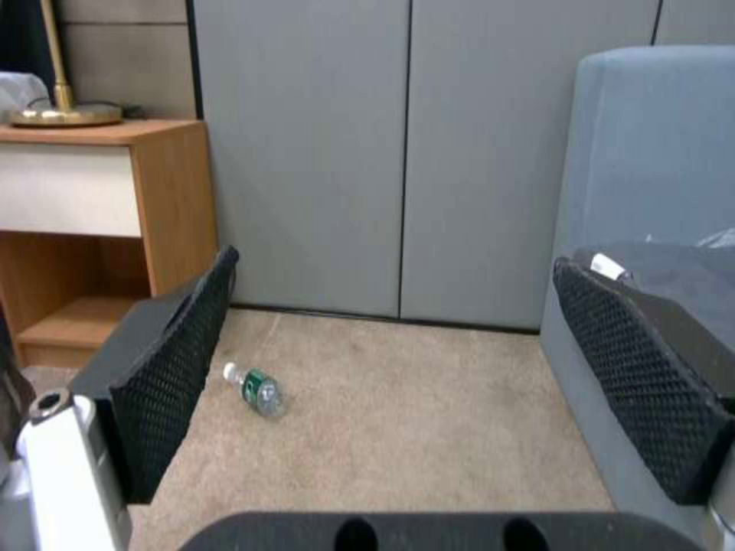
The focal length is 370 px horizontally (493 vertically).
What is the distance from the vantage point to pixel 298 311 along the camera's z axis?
111.4cm

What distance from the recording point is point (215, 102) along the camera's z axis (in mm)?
975

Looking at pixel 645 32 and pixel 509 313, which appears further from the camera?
pixel 509 313

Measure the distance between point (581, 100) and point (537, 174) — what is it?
164mm

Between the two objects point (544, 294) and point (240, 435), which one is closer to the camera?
point (240, 435)

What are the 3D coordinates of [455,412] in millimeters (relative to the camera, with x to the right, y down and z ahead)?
(183, 215, 787)

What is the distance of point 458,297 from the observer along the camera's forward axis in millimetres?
1039

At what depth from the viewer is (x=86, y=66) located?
3.221 ft

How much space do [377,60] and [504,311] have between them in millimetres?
599

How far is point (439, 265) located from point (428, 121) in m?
0.288

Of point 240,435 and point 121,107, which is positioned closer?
point 240,435

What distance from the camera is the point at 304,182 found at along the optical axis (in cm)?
100.4

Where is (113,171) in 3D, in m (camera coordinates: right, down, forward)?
(-0.495, -0.153, 0.721)

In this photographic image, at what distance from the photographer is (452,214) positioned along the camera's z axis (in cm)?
97.6

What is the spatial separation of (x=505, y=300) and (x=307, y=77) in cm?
68.1

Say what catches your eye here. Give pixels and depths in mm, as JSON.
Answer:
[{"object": "bottle", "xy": [256, 389], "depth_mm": 751}]

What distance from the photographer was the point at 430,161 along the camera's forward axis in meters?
0.947

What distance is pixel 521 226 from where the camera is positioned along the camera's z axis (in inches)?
37.85
